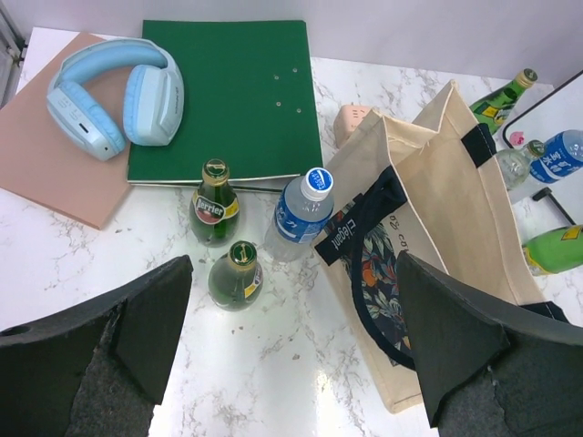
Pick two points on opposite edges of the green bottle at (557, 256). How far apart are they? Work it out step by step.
Physical size ≈ 6.6 cm
Edges: (550, 231), (562, 271)
Apparent size = sqrt((562 - 550)^2 + (271 - 231)^2) = 42 px
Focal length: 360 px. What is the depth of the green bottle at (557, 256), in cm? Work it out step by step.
Distance = focal length * physical size / apparent size = 360 * 6.6 / 42 = 56.6 cm
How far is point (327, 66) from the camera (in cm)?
71.7
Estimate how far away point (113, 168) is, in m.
0.512
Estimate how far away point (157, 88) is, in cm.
46.7
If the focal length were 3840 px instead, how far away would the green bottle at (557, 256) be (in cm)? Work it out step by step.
Distance = focal length * physical size / apparent size = 3840 * 6.6 / 42 = 603.4 cm
